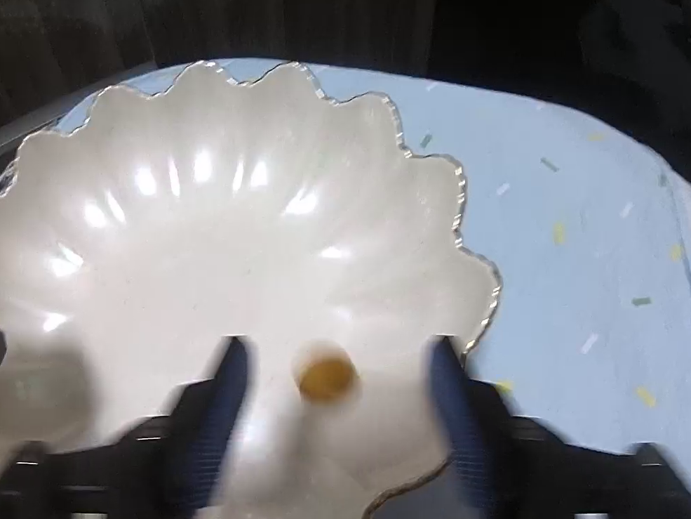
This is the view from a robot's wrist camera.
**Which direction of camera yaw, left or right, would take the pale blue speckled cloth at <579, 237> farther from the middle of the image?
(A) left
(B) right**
A

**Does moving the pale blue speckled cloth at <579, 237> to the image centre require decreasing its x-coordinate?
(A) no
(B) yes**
B

